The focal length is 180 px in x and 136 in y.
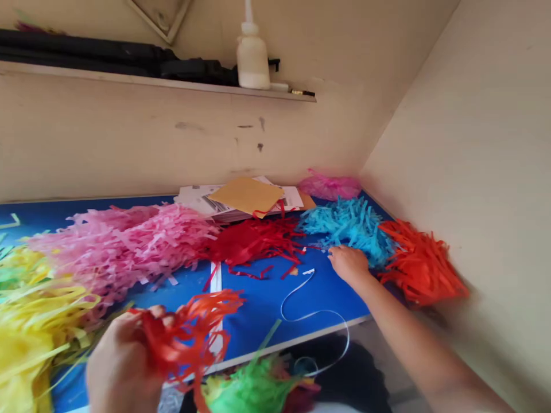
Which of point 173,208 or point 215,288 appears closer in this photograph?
point 215,288

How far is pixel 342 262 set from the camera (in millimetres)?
384

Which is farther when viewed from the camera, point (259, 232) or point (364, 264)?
point (259, 232)

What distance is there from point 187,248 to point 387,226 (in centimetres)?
59.4

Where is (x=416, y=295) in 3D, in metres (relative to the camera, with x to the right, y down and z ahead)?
(0.327, 0.275, 0.377)

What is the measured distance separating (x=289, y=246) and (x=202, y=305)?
0.840 ft

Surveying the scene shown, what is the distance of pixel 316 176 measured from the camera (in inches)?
24.26

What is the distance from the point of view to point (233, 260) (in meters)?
0.465

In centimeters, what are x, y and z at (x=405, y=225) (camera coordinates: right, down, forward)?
(41.7, 8.0, 52.6)

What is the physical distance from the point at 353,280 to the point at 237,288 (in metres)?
0.251

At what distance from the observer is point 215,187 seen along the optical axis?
676 mm

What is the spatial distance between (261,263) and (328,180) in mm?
419

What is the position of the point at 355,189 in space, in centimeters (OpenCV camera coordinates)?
(31.4, -8.9, 67.1)

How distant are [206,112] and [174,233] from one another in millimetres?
386

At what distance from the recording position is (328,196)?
664 millimetres

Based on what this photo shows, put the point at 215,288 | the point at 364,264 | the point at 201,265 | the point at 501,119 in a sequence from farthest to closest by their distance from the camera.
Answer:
the point at 501,119, the point at 201,265, the point at 215,288, the point at 364,264

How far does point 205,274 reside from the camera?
1.467 feet

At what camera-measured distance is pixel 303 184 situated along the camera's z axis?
71.7 cm

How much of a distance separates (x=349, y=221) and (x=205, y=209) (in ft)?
1.337

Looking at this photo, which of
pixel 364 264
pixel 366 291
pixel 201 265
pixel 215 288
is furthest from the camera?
pixel 201 265

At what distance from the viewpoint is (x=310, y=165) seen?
682 millimetres

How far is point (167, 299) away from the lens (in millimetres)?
405

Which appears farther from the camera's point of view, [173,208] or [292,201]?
[292,201]
